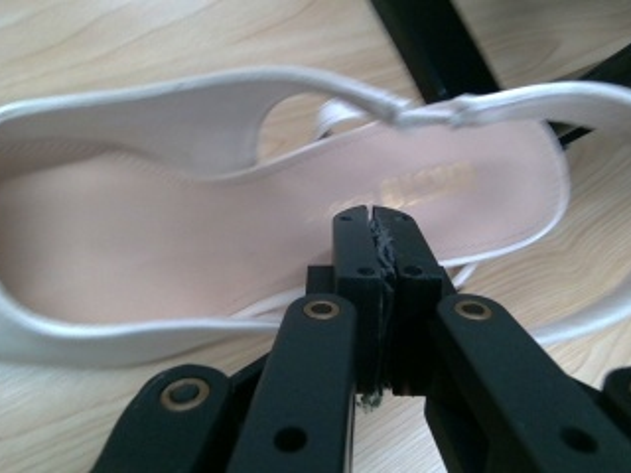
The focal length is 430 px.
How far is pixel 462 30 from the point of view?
21.2 centimetres

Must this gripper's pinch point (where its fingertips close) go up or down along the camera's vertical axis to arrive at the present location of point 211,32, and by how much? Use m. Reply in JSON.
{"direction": "up", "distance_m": 0.090}

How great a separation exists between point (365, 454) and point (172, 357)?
82 millimetres

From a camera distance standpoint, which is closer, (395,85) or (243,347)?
(243,347)

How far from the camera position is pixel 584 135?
23.9 centimetres

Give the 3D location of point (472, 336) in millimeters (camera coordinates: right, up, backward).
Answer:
(25, -16, -67)

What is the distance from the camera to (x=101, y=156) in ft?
0.514

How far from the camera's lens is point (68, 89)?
16.1 cm

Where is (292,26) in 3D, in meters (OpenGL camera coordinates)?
(-0.011, 0.098, -0.199)

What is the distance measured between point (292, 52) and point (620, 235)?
0.201m

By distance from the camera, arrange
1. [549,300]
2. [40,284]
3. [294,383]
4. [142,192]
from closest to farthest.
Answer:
[294,383] → [40,284] → [142,192] → [549,300]

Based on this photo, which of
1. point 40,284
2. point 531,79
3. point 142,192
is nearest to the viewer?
point 40,284

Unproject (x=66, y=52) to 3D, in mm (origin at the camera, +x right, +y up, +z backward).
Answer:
(-95, 70, -165)

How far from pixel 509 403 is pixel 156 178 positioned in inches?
5.73

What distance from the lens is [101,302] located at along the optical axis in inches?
5.77

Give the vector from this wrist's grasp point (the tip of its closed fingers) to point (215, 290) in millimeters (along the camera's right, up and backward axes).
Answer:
(-50, -18, -50)

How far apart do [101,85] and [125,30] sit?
1.06 inches

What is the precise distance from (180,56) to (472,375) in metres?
0.171

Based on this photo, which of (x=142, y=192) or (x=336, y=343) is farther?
(x=142, y=192)

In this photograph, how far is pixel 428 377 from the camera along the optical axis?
0.278 feet

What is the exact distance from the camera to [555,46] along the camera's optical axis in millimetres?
250

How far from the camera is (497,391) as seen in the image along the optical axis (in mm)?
55

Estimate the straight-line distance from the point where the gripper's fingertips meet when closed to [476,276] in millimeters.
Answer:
108

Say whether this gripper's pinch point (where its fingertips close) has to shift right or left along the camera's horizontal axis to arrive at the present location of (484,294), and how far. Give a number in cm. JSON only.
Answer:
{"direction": "right", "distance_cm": 6.5}

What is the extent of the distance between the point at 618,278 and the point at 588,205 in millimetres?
42

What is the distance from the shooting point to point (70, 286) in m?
0.144

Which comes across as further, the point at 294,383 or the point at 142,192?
the point at 142,192
